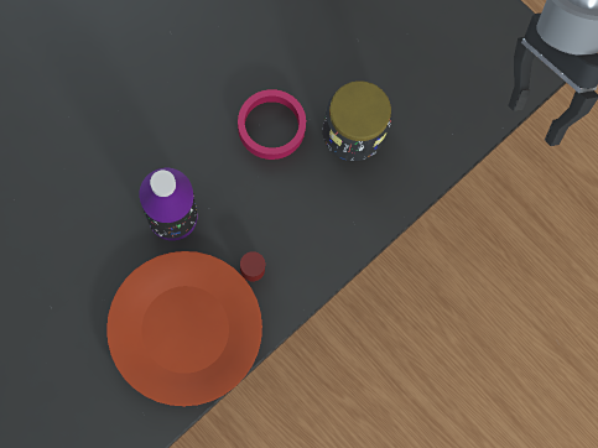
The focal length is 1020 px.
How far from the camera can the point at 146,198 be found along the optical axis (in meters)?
1.262

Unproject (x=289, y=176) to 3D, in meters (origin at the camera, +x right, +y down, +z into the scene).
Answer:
(-0.014, -0.066, 1.421)

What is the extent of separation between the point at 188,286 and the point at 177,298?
2.2 centimetres

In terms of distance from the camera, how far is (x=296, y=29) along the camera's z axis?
147.3 centimetres

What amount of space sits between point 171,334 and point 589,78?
64.4 cm

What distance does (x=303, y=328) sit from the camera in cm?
208.2

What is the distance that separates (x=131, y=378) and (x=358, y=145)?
16.78 inches

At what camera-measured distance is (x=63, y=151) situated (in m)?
1.413

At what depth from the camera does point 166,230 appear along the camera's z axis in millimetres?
1334

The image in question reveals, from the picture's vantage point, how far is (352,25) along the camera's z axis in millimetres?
1478

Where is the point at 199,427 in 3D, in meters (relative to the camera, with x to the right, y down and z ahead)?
(-0.197, 0.404, 2.026)

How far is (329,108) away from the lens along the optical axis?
1.349 metres

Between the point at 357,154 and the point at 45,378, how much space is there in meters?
0.514

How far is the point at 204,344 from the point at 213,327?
26 mm

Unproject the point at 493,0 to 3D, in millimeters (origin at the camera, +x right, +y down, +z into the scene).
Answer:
(281, -324, 1498)

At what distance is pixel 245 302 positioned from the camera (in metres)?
1.360

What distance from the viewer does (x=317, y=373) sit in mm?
2063

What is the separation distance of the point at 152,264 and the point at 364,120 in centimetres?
33.9
